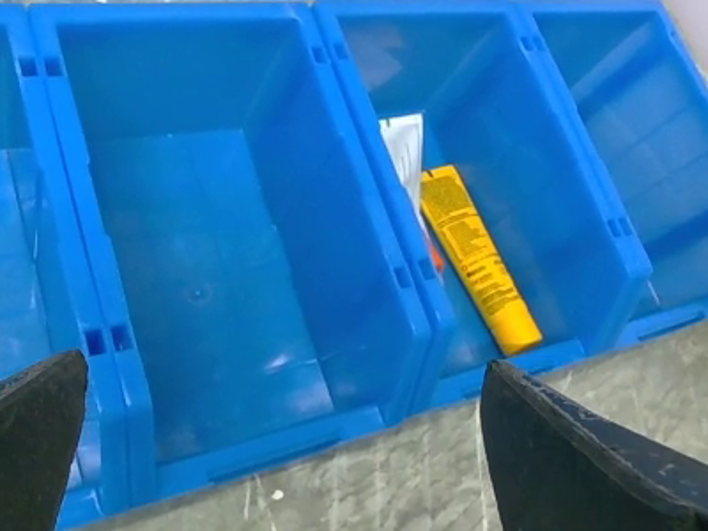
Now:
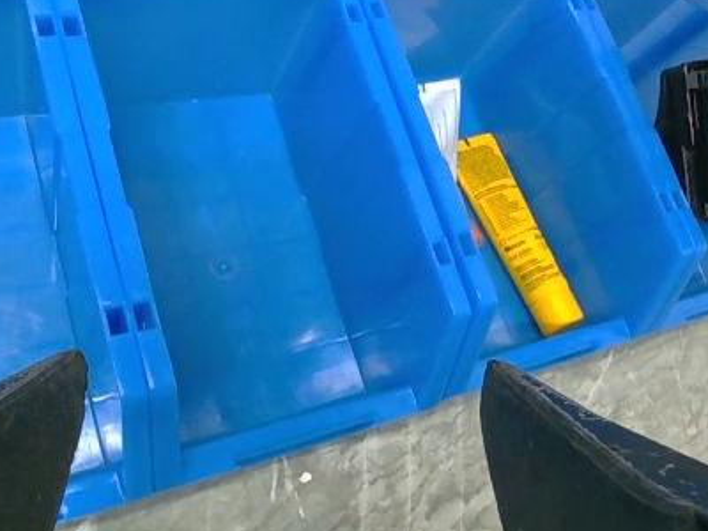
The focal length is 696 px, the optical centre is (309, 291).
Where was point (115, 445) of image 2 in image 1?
[93, 463]
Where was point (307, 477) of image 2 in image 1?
[279, 494]
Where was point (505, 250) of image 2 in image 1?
[467, 275]
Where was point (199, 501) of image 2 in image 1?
[174, 519]
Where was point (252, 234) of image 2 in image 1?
[225, 262]
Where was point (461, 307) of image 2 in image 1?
[421, 328]
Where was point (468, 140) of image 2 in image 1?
[430, 172]
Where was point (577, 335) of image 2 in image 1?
[536, 355]
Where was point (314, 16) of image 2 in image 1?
[282, 57]
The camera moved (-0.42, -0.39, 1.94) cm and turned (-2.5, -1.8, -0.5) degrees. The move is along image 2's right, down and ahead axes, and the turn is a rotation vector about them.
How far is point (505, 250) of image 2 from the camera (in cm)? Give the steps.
Same point in image 1: (467, 275)
Lens distortion: small
Without the rotation = (467, 275) rotated by (2.5, 1.8, 0.5) degrees = (491, 246)
Shift in x = 491 - 505 = -14 px
Pixels from centre = 491 - 309 = 182 px
Depth = (focal length * move right - pixels from centre * move ahead) / shift = (696 * (-0.42) - 182 * 1.94) / (-14) = (-292.32 - 353.08) / (-14) = -645.4 / (-14) = 46.1 cm
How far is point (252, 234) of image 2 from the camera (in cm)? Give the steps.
Same point in image 1: (225, 262)
Lens distortion: small
Without the rotation = (225, 262) rotated by (2.5, 1.8, 0.5) degrees = (247, 231)
Shift in x = 247 - 252 = -5 px, too small to triangulate
Depth ≈ 42.0 cm
